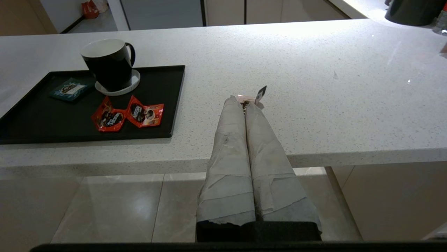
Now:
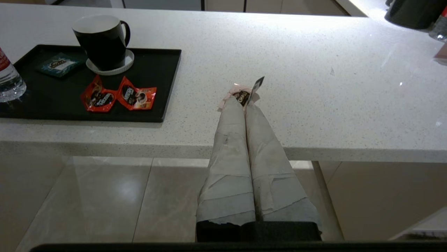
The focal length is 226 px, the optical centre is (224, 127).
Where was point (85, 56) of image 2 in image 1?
[94, 79]
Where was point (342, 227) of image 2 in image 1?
[362, 233]
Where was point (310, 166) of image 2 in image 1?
[323, 172]
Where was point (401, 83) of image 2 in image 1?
[408, 81]
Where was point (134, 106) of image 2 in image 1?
[143, 123]
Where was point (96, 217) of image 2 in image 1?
[111, 236]
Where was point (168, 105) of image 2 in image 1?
[175, 120]
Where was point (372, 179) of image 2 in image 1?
[389, 181]
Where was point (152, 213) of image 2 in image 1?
[167, 228]
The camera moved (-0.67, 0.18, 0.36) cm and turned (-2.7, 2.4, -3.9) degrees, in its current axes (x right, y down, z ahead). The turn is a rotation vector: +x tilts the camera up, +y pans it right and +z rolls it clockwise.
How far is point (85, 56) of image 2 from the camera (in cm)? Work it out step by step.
In image 1: (94, 79)
Lens distortion: small
Without the rotation = (94, 79) rotated by (2.7, -2.4, 3.9) degrees = (83, 57)
Parallax in x = 83 - 85 = -2 px, too small to triangulate
Depth: about 54.3 cm
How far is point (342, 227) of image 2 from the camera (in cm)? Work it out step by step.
In image 1: (362, 233)
Lens distortion: small
Without the rotation = (362, 233) rotated by (2.7, -2.4, 3.9) degrees = (340, 226)
Parallax in x = 340 - 342 = -2 px, too small to triangulate
Depth: about 109.6 cm
